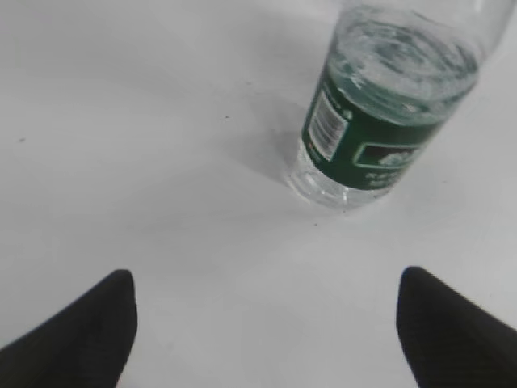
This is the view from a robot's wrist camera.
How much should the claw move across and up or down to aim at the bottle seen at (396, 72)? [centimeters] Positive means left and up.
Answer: -5.2, 5.9
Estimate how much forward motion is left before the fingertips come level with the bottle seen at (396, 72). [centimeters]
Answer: 6.7
